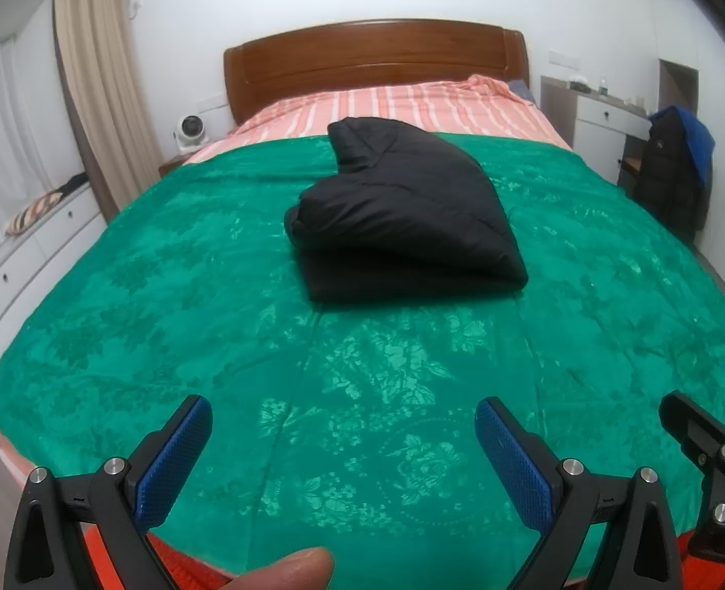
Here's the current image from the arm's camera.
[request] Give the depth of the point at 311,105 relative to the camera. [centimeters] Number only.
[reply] 157.2
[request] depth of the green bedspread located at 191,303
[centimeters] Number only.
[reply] 45.8
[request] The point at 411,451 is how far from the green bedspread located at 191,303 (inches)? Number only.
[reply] 15.9
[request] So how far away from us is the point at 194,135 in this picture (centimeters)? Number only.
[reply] 199.8
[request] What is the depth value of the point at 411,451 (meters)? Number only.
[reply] 0.264
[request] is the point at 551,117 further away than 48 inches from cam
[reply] Yes
